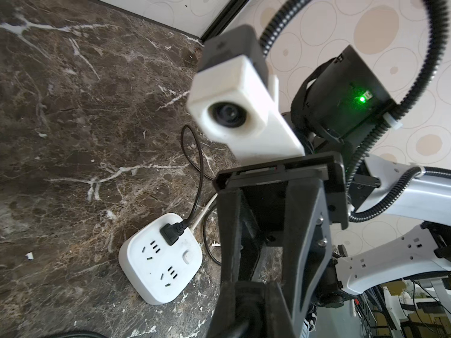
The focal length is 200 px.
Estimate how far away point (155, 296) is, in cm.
25.2
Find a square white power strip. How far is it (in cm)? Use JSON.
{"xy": [159, 267], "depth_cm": 26.8}
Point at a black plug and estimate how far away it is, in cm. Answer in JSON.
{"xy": [171, 230], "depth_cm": 29.0}
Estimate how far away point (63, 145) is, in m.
0.263
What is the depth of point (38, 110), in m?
0.256
